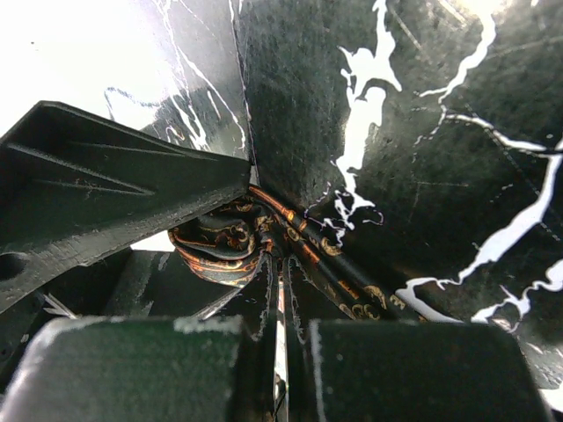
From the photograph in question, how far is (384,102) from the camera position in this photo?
0.210 feet

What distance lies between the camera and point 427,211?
0.07m

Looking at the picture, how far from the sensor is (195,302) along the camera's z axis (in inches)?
6.83

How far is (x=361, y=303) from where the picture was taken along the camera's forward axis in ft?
0.38

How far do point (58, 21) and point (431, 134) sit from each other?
314 millimetres

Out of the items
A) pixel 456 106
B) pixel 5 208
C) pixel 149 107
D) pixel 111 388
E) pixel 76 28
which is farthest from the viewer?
pixel 76 28

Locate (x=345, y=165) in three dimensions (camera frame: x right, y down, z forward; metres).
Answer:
(0.015, -0.012, 0.087)

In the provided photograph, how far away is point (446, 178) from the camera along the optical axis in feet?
0.21

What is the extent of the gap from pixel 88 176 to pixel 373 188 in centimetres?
9.6

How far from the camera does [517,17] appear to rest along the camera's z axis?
0.132ft

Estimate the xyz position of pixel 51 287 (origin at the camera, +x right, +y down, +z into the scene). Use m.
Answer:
(-0.098, 0.030, 0.143)

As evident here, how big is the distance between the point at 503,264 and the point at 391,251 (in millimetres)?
32

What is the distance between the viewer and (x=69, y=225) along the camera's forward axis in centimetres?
10.8

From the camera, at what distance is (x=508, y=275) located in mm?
66

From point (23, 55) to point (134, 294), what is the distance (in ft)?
2.15

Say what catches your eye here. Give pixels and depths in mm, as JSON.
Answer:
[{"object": "black patterned scarf", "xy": [221, 249], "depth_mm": 136}]

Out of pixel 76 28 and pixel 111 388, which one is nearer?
pixel 111 388

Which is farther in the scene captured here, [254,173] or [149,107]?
[149,107]
